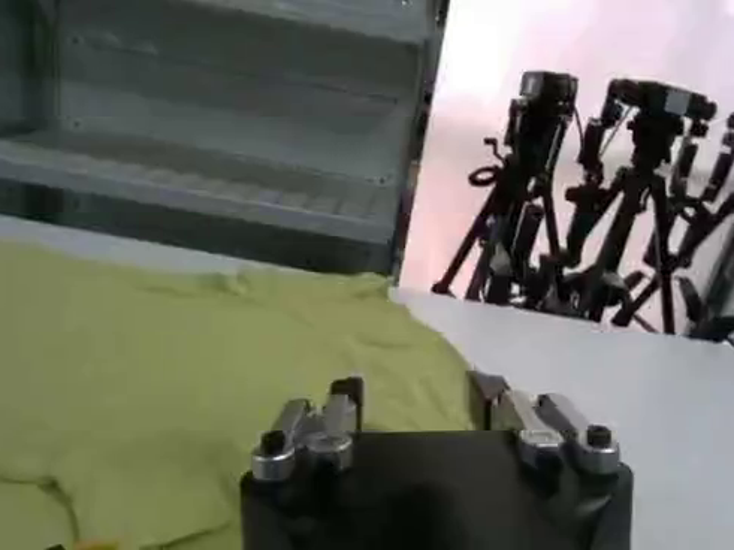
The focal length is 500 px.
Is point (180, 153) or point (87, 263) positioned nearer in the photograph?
point (87, 263)

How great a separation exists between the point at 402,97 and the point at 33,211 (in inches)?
38.83

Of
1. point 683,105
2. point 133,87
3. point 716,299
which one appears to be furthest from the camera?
point 133,87

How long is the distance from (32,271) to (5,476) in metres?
0.247

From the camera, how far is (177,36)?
1.227 m

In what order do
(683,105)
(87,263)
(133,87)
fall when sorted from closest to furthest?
(87,263), (683,105), (133,87)

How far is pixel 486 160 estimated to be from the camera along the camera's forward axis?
1362 mm

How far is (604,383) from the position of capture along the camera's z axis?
0.395 m

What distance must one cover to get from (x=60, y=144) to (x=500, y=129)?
1.079 metres

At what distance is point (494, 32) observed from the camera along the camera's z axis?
50.66 inches

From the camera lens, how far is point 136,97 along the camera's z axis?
1284 millimetres

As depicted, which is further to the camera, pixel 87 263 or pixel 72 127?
pixel 72 127

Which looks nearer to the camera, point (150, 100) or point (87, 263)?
point (87, 263)

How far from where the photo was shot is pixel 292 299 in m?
0.456

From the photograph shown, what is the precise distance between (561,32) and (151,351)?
136.7cm

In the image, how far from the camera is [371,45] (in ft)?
3.894

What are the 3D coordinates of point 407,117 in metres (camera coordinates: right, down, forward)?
(0.103, -0.390, 1.231)

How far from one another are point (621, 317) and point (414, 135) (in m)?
0.667

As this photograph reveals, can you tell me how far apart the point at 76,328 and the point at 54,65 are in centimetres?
119.8

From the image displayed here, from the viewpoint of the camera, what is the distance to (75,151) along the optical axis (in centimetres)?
112.6

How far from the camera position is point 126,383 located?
0.314m

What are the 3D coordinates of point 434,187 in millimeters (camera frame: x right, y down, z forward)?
(188, -240, 1358)

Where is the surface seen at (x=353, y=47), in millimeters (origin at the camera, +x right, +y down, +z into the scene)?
(-29, -542, 1193)
